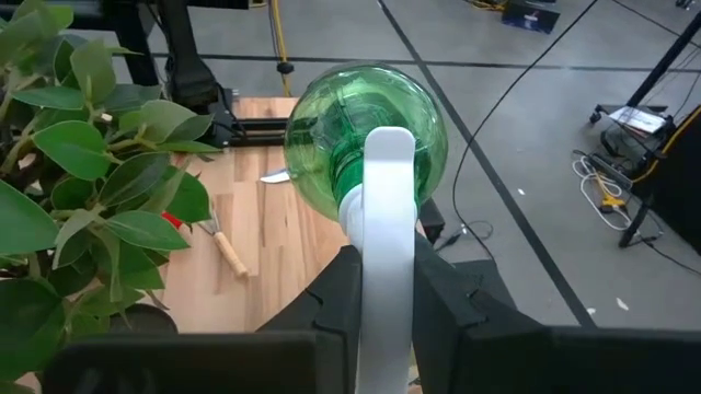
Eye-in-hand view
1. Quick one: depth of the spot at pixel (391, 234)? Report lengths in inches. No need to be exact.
The spot at pixel (391, 234) sits about 4 in away.
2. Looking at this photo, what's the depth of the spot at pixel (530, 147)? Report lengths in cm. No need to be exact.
Its depth is about 235 cm.
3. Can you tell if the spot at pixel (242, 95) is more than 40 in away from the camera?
yep
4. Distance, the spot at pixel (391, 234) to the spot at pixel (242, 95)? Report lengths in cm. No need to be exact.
roughly 248 cm
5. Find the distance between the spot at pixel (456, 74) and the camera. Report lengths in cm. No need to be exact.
It's about 291 cm away.
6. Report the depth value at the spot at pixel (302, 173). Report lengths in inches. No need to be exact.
Looks like 7 in.
